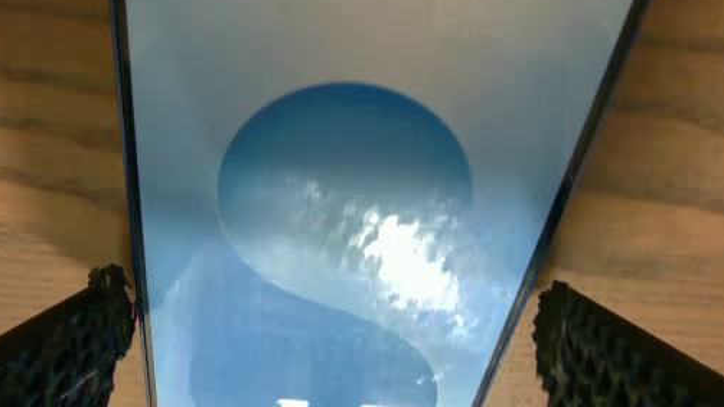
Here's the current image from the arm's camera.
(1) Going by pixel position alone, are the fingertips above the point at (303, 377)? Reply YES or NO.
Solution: YES
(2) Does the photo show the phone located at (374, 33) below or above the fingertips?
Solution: above
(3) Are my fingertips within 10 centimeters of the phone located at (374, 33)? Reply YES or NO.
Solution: YES
